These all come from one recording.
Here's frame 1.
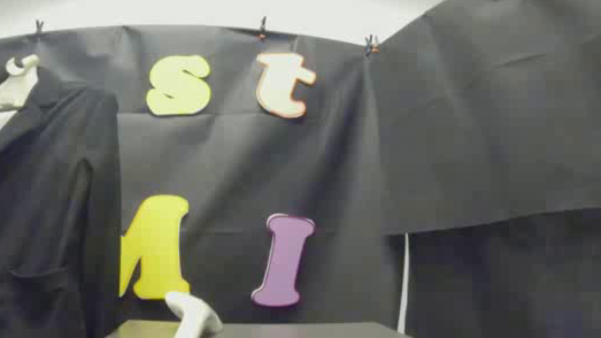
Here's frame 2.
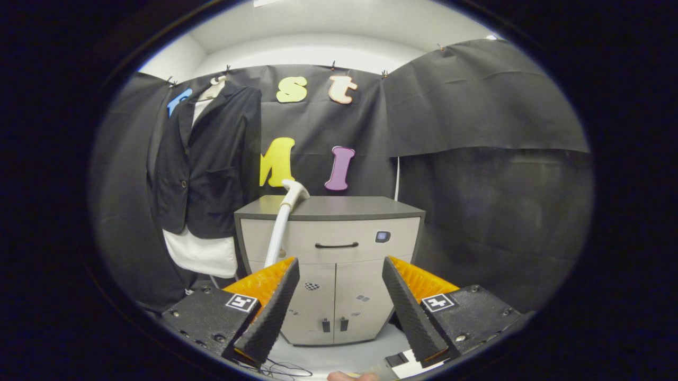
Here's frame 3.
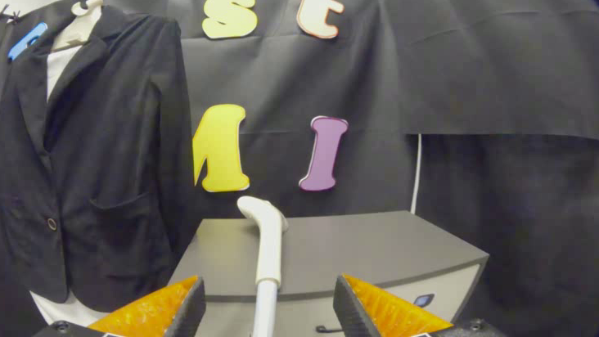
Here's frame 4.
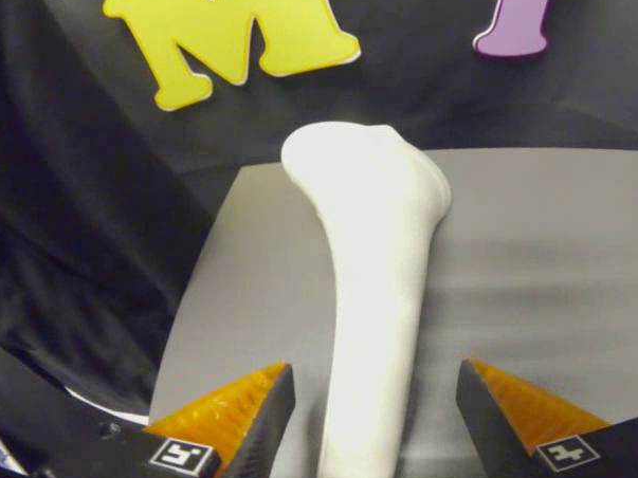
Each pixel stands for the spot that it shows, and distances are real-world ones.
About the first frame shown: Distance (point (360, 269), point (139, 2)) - 1391 mm
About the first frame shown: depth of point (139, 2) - 1268 mm
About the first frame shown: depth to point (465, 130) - 882 mm
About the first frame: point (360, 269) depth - 1098 mm
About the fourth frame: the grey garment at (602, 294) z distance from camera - 181 mm
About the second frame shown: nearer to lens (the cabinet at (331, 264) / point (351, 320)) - The cabinet at (331, 264)
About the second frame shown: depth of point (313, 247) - 442 mm
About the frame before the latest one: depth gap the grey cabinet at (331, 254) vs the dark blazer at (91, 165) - 122 mm
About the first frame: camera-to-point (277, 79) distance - 1206 mm
